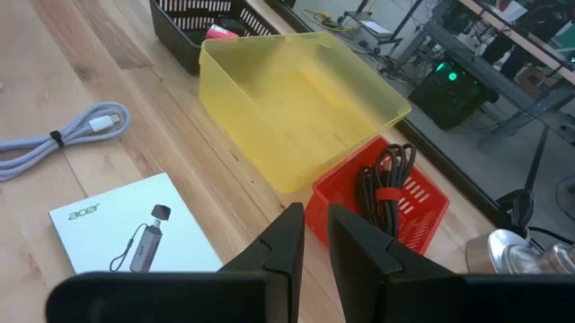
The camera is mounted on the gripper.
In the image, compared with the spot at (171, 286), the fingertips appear higher.
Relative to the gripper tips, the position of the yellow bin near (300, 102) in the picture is higher.
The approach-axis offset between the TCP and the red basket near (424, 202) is 21 centimeters.
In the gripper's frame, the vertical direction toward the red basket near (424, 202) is down.
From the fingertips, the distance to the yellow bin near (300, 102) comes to 34 centimeters.
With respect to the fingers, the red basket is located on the right.
